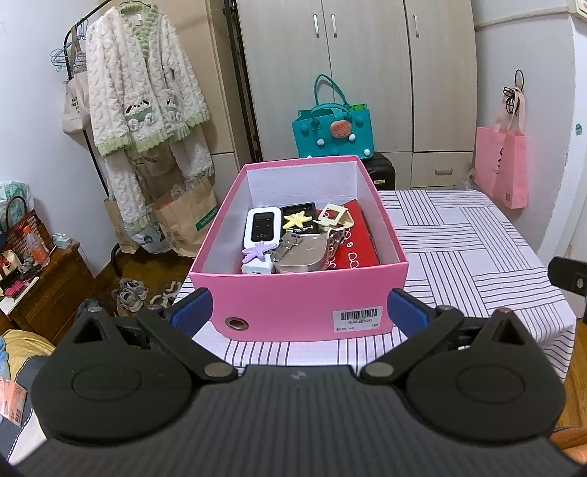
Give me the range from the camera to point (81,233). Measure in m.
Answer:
about 1.205 metres
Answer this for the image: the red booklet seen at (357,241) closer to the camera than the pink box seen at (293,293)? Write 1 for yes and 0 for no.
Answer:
0
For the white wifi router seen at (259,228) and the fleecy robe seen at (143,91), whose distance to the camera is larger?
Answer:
the fleecy robe
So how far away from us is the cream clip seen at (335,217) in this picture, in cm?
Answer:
about 44.6 centimetres
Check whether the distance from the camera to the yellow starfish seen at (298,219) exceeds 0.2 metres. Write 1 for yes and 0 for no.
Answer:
1
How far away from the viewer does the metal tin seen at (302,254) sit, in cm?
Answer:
about 36.7 centimetres
